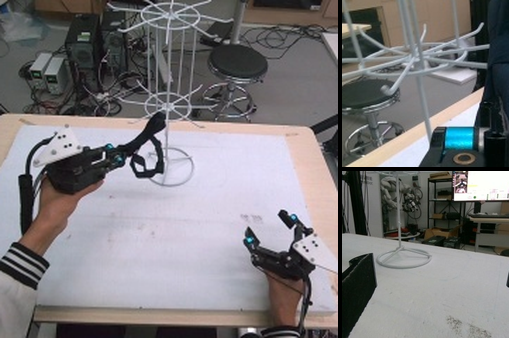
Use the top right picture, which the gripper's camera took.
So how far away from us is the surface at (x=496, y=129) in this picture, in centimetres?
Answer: 8.2 centimetres or so.
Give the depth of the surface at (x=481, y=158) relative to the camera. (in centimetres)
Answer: Around 6.8 centimetres.
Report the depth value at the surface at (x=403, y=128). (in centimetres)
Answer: The surface at (x=403, y=128) sits about 168.3 centimetres away.
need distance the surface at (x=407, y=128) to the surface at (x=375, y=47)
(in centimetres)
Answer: I get 134.9 centimetres.
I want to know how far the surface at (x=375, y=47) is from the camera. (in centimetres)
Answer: It's about 286.3 centimetres away.
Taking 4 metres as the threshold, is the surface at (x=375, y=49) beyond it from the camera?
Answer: Nope
